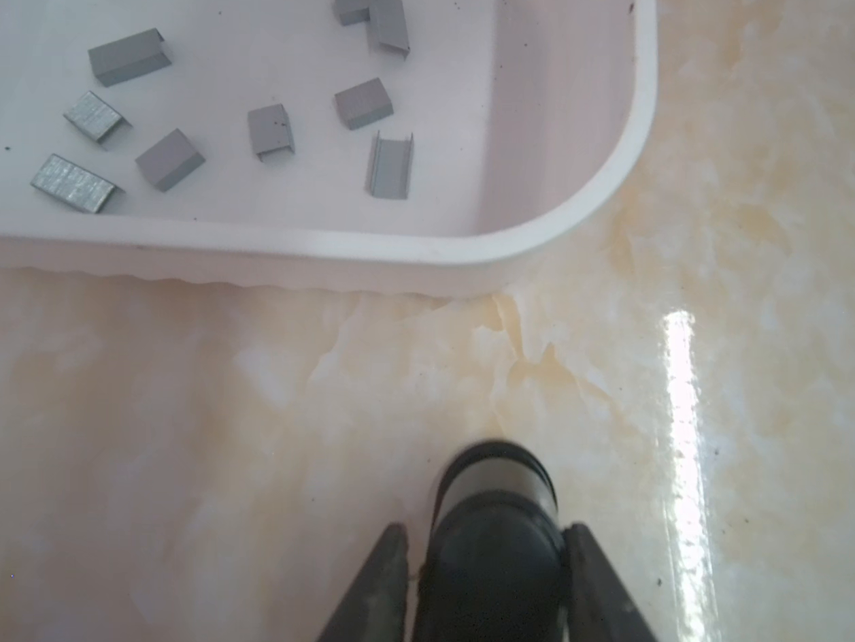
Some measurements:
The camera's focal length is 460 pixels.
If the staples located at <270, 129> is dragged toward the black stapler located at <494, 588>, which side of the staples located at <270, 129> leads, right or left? right
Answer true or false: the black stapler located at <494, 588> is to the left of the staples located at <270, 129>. false
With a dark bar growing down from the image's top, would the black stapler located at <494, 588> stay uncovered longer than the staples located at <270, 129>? yes
